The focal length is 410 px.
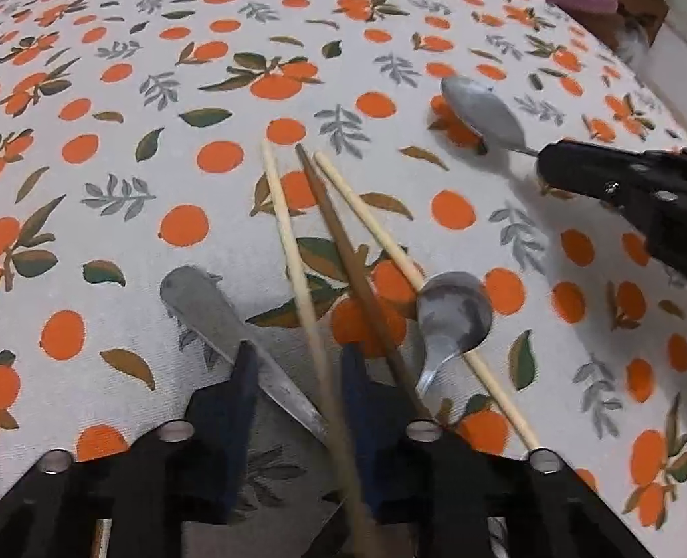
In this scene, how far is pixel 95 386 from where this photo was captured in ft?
0.41

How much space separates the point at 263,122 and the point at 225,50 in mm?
78

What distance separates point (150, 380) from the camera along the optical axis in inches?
5.05

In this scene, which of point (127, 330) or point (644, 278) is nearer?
point (127, 330)

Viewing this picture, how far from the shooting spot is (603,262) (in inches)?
6.90

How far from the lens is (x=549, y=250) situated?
17.4cm

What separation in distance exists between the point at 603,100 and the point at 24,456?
0.41 meters

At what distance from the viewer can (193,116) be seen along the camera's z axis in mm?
188

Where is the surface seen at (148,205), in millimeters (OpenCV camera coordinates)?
(-84, -31, 161)

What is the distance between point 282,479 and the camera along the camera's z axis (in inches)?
4.73

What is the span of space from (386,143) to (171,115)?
4.43 inches

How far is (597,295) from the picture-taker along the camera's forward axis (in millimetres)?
166

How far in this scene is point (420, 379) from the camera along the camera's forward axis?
0.14m

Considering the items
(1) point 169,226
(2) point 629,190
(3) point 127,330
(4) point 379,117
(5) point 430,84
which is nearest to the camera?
(2) point 629,190

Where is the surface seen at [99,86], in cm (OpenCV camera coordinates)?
(-14.7, -11.7, 19.6)

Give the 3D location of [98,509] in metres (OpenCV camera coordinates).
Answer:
(-0.049, 0.049, 0.064)

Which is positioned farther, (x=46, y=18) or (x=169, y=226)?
(x=46, y=18)

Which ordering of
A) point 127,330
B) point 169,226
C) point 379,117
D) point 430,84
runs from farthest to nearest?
1. point 430,84
2. point 379,117
3. point 169,226
4. point 127,330

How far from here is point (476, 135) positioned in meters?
0.20

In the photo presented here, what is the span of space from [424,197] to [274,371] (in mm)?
100

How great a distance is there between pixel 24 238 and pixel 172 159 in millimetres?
82

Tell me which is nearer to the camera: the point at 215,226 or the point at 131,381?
the point at 131,381

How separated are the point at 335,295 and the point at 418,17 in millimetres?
241
